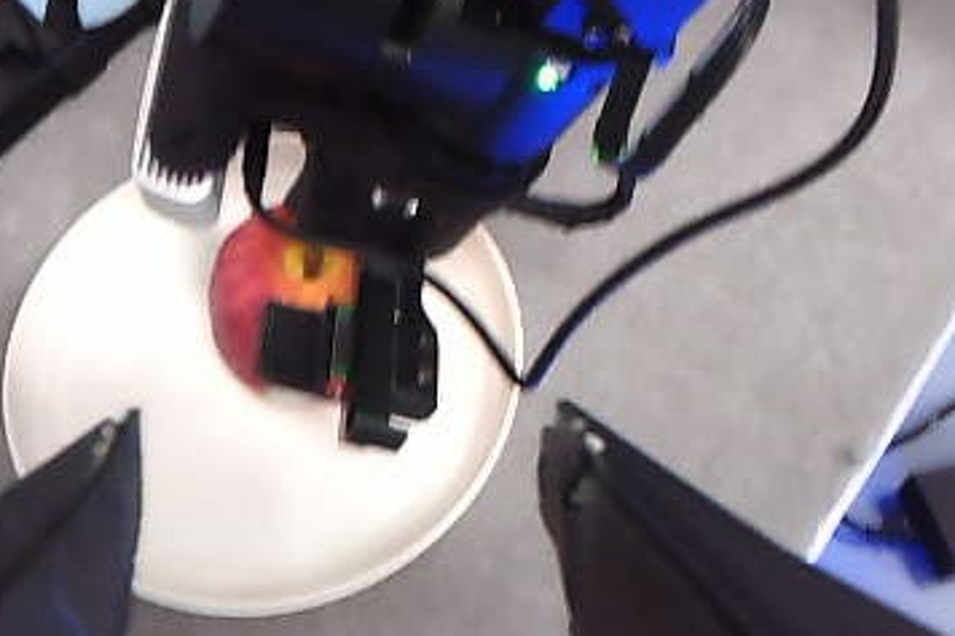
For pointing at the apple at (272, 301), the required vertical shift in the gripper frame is down.
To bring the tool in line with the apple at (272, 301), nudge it left.
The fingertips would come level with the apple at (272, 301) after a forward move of 27.9 cm.
